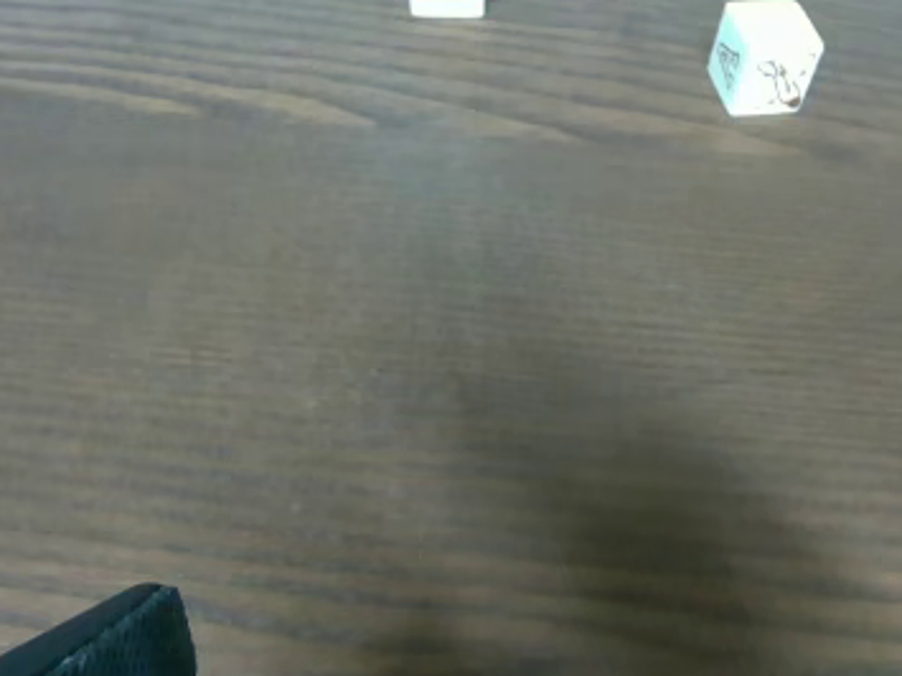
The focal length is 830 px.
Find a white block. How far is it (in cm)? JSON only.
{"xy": [766, 59], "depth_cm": 29.7}
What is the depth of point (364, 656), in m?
0.190
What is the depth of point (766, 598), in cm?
20.8
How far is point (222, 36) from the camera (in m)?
0.312
